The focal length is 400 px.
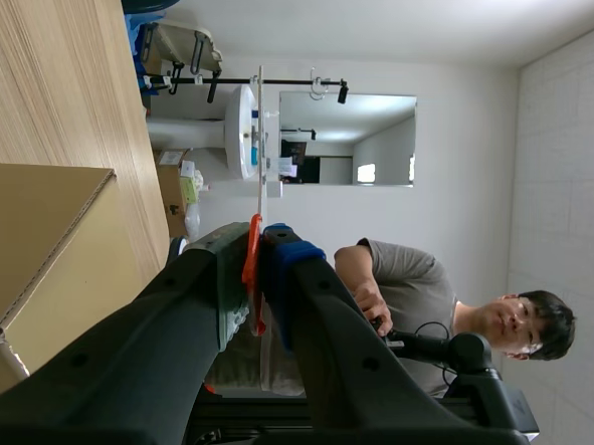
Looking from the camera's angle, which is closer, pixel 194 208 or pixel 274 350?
pixel 274 350

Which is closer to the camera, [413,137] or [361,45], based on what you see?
[361,45]

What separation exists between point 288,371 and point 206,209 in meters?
1.507

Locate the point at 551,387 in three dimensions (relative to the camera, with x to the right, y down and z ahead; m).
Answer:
(1.449, 0.940, 2.211)

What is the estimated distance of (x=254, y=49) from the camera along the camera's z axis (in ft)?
7.459

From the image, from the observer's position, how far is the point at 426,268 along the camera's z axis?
107.3 cm

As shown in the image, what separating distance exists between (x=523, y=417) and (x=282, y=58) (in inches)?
86.66

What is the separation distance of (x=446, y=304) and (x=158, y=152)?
1.701m

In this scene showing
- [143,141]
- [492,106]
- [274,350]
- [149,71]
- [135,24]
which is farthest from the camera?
[492,106]

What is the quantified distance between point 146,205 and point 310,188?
6.519 feet

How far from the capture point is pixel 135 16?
164.6 cm

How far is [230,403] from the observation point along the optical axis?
0.854m

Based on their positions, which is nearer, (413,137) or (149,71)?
(149,71)

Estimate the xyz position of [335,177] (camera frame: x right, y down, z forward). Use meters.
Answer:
(0.252, -0.299, 2.612)

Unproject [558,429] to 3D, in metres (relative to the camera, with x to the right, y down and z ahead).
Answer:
(1.463, 1.160, 2.168)

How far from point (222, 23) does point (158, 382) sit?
7.167ft

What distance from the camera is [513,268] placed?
2.514 m

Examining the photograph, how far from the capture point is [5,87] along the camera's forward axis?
25.6cm

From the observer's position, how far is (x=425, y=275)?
1072mm

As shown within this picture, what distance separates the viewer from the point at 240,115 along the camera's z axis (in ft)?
6.799

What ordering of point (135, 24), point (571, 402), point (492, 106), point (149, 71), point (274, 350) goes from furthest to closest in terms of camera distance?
point (492, 106)
point (571, 402)
point (149, 71)
point (135, 24)
point (274, 350)

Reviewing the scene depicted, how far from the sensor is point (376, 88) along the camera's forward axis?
2437 mm

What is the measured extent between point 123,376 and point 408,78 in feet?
8.654
